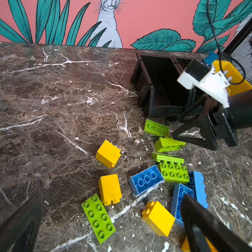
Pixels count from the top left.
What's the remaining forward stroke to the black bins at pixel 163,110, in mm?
280

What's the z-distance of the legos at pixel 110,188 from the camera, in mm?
249

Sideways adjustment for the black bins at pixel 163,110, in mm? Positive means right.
145

